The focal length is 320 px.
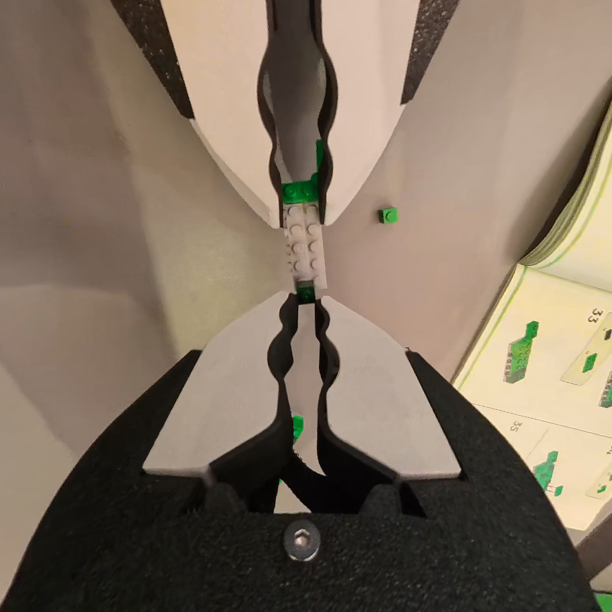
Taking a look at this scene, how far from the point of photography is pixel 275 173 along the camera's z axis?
0.126 metres

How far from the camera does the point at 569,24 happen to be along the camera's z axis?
0.157 m

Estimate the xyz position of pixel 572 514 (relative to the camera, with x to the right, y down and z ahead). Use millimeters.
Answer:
(231, 182, 265)

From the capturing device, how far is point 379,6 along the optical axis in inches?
3.43

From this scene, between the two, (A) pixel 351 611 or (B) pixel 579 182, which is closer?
(A) pixel 351 611

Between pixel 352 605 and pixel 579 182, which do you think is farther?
pixel 579 182

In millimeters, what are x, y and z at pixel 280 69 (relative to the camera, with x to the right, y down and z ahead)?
(-13, -117, 164)

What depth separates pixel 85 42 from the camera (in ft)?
0.528

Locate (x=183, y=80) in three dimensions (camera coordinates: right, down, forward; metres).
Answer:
(-0.036, -0.066, 0.096)

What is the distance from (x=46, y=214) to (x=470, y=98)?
24.3 centimetres

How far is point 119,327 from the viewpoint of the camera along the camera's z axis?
0.212m

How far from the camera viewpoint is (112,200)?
185mm

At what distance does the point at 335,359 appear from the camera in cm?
9.2

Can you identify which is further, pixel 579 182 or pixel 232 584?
pixel 579 182

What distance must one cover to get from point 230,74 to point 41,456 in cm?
31.4

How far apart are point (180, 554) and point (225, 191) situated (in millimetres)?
173

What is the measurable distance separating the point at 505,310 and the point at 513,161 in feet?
0.285

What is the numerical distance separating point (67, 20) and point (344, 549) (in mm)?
238

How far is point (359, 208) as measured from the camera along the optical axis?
0.185 meters

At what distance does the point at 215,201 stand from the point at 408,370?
149mm

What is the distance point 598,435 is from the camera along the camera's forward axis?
9.31 inches
